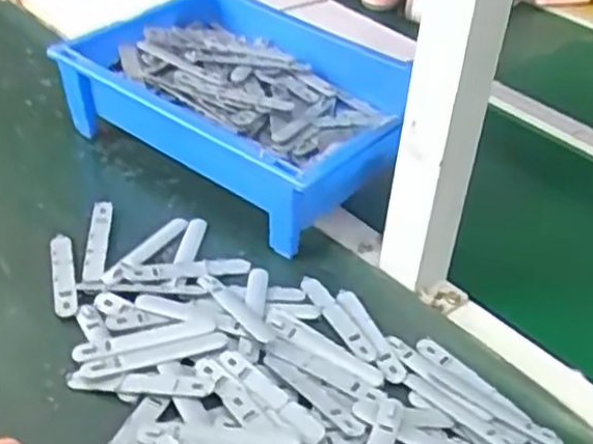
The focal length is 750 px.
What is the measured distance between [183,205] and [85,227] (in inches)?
4.10

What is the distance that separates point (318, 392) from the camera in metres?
0.49

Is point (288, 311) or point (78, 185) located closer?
point (288, 311)

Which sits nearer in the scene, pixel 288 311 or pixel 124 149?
pixel 288 311

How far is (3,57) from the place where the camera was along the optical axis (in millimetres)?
861

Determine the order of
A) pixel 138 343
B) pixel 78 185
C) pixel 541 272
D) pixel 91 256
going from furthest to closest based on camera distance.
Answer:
1. pixel 541 272
2. pixel 78 185
3. pixel 91 256
4. pixel 138 343

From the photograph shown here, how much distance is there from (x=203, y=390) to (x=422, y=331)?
0.17 metres

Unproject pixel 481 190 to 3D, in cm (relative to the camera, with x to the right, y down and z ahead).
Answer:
(27.3, -4.7, 109.6)

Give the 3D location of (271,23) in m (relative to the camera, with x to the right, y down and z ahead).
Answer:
(-0.025, -0.201, 0.758)

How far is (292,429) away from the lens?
45.7cm

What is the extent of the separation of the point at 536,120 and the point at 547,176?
100 millimetres

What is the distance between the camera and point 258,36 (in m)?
0.79

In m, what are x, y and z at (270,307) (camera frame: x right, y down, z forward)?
(-0.019, 0.064, 0.561)

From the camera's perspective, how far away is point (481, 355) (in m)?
0.53

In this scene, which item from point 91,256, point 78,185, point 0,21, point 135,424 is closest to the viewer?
point 135,424

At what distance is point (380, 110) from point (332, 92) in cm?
5.1

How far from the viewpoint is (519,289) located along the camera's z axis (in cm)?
120.3

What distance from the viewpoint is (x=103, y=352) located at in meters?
0.51

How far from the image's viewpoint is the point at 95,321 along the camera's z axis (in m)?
0.54

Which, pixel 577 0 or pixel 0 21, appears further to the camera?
pixel 577 0

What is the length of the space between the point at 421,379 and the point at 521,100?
52.7 cm

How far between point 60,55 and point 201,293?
0.28 m

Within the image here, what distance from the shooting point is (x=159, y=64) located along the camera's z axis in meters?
0.72
